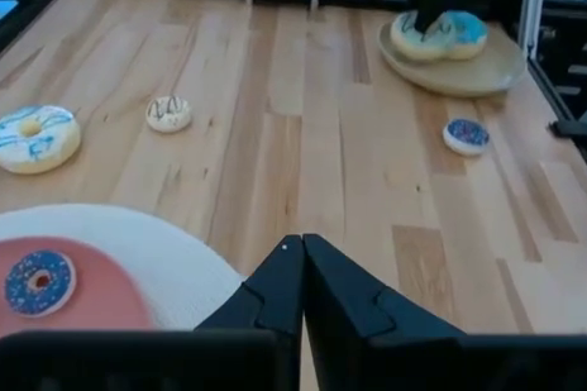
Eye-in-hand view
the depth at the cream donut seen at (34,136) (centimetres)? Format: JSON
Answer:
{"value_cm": 39.1}
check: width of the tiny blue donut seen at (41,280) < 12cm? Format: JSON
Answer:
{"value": true}
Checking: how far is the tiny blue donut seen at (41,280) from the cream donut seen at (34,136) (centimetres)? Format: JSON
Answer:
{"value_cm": 16.0}
